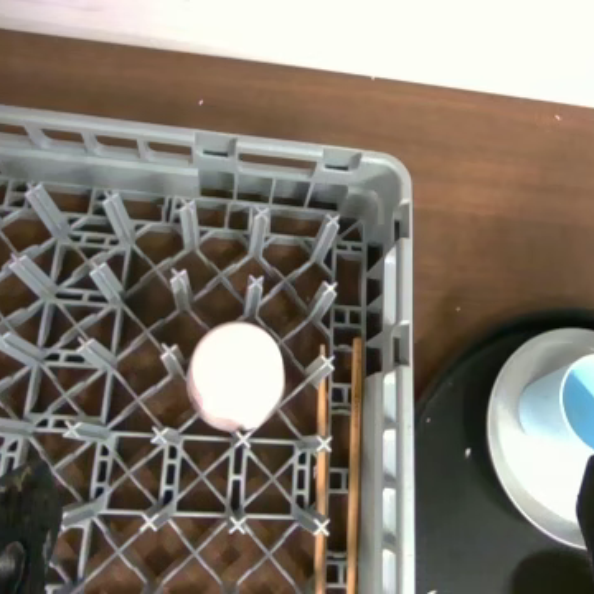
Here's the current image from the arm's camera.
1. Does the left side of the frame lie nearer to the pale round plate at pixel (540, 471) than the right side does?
No
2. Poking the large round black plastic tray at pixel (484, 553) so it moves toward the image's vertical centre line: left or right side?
Right
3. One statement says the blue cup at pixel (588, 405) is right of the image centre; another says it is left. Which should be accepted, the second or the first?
The first
